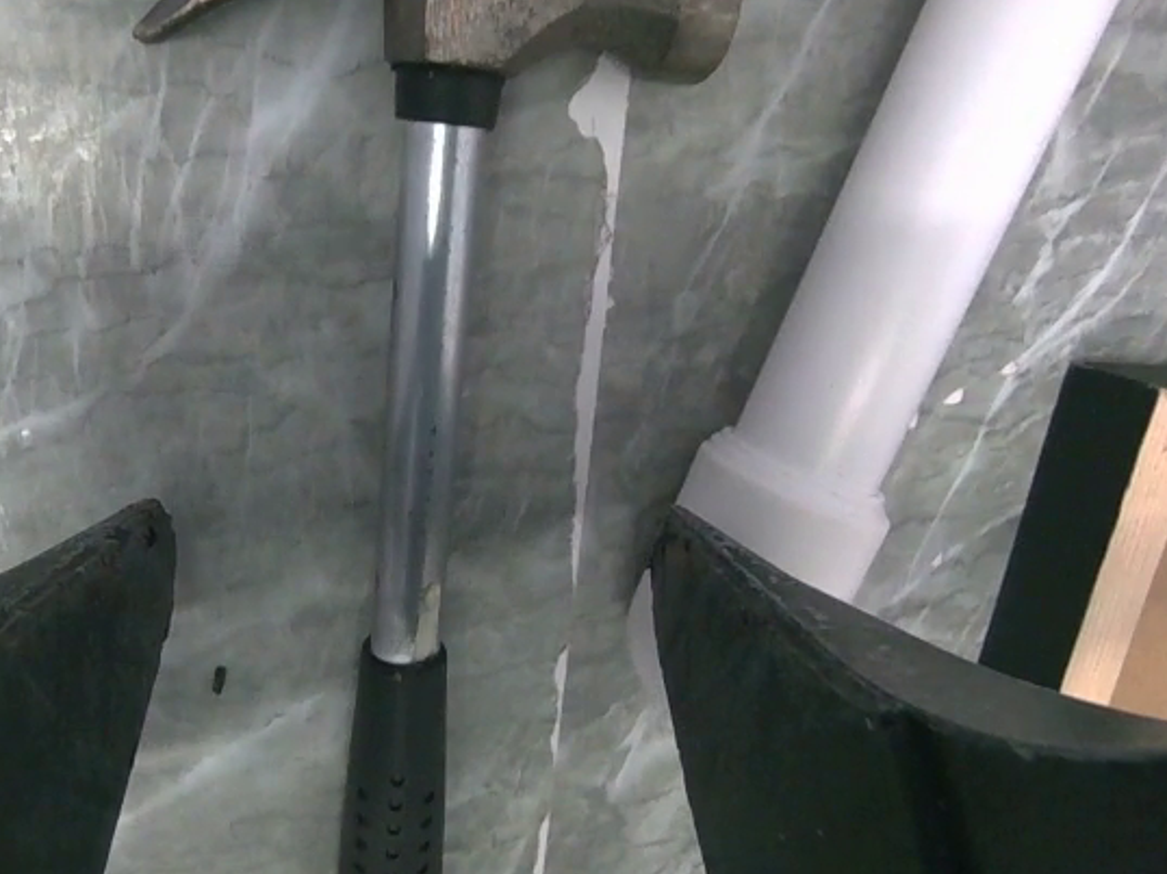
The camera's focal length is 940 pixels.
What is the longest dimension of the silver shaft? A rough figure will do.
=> 9 cm
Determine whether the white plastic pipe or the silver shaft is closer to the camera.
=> the silver shaft
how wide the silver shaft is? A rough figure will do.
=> 1 cm
